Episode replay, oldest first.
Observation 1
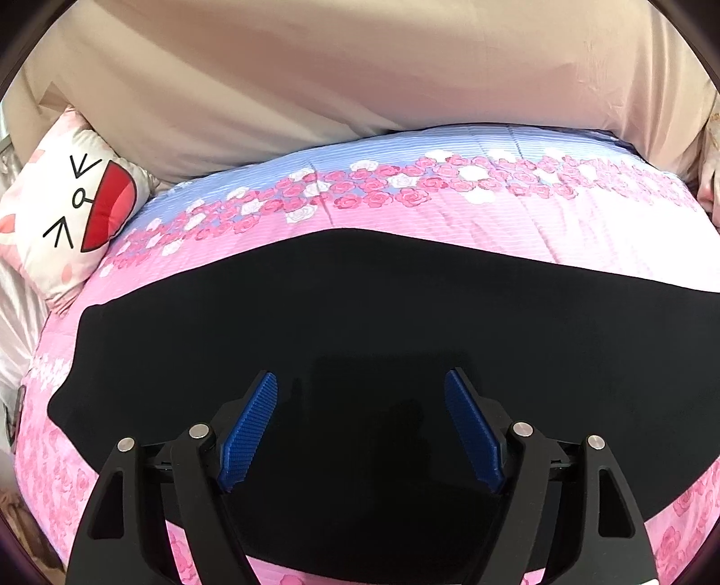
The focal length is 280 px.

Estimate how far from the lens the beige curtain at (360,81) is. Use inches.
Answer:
10.6 inches
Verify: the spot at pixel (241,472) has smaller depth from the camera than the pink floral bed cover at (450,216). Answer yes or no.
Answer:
Yes
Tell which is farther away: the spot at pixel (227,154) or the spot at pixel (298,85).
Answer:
The spot at pixel (227,154)
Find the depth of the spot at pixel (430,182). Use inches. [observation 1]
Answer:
11.2 inches
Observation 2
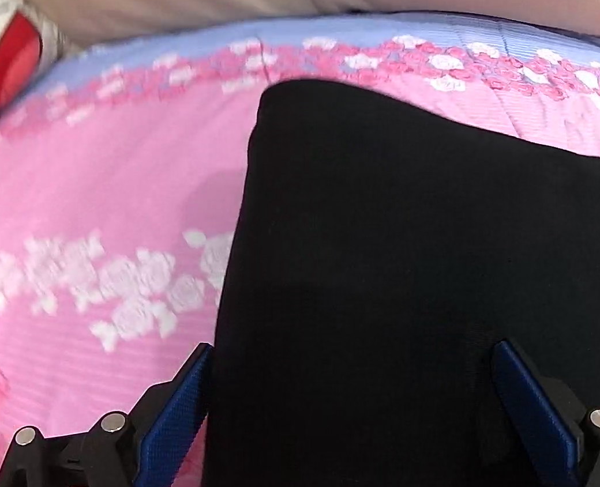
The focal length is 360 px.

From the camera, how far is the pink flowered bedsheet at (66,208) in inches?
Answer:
8.7 inches
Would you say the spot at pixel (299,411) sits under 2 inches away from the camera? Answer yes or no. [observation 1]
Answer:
No
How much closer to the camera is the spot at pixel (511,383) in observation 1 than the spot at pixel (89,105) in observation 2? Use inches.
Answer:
8.3 inches
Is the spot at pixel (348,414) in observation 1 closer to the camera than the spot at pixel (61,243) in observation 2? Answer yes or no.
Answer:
Yes
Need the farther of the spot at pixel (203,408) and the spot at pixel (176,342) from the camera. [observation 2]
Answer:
The spot at pixel (176,342)
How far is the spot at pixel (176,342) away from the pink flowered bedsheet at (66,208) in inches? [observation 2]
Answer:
6.0 inches
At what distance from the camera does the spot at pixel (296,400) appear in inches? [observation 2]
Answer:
4.1 inches
